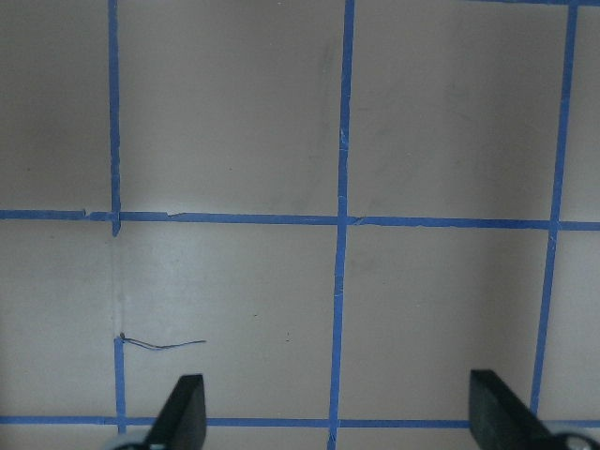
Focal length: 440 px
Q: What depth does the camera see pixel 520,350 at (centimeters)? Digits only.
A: 51
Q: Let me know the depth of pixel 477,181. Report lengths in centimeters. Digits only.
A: 48
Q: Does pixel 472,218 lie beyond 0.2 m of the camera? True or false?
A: True.
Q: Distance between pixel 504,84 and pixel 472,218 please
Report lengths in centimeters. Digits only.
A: 15
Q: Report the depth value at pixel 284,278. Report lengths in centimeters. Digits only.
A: 49
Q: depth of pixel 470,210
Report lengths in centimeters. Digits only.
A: 48
